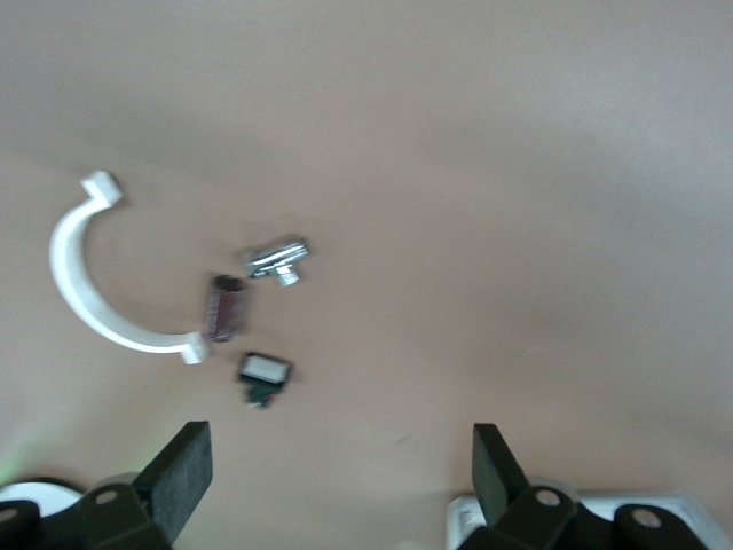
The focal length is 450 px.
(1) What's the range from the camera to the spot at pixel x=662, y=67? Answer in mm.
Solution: 330 millimeters from the camera.
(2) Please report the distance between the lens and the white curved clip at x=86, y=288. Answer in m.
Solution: 0.436 meters or so.
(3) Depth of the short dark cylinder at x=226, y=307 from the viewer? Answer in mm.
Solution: About 415 millimeters.
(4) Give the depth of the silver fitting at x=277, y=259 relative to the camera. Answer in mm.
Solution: Roughly 397 millimeters from the viewpoint.
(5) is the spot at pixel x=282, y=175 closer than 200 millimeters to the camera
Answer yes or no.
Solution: No.
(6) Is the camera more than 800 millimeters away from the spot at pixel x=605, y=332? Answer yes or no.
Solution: No.
